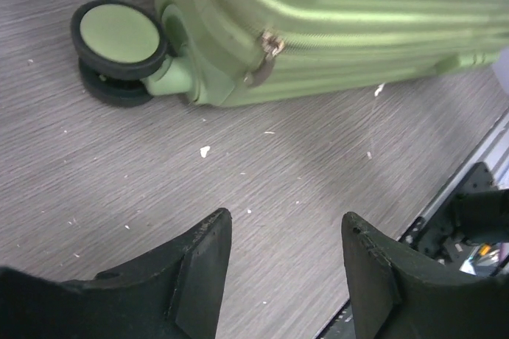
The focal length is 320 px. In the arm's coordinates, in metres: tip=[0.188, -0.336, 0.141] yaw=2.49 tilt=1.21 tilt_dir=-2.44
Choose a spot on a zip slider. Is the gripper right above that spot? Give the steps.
Zip slider: pixel (272, 44)
Where the gripper would land: (210, 238)
Error right in the image ≈ -0.005 m, ignoring height (the point only appears right of the landing spot because of the viewpoint)
Error up in the image ≈ 0.098 m
Image right, in the arm's axes = (cos(yaw), sin(yaw)) = (cos(2.49), sin(2.49)) = (-0.795, 0.606)
Image up, in the arm's axes = (-sin(yaw), cos(yaw)) = (-0.606, -0.795)
Move = error right · image right + error up · image up = -0.005 · (-0.795, 0.606) + 0.098 · (-0.606, -0.795) = (-0.055, -0.081) m
Goal = tip + move = (0.188, -0.336) + (-0.055, -0.081) = (0.133, -0.417) m
Distance to move = √((-0.055)² + (-0.081)²) = 0.098 m
Lined up (within 0.02 m)? 0.098 ≥ 0.02, so no
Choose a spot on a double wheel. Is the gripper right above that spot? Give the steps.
Double wheel: pixel (118, 38)
Where the gripper would land: (210, 238)
Error right in the image ≈ -0.083 m
Error up in the image ≈ 0.117 m
Image right, in the arm's axes = (cos(yaw), sin(yaw)) = (cos(2.49), sin(2.49)) = (-0.795, 0.606)
Image up, in the arm's axes = (-sin(yaw), cos(yaw)) = (-0.606, -0.795)
Move = error right · image right + error up · image up = -0.083 · (-0.795, 0.606) + 0.117 · (-0.606, -0.795) = (-0.005, -0.143) m
Goal = tip + move = (0.188, -0.336) + (-0.005, -0.143) = (0.183, -0.479) m
Distance to move = √((-0.005)² + (-0.143)²) = 0.143 m
Lined up (within 0.02 m)? 0.143 ≥ 0.02, so no
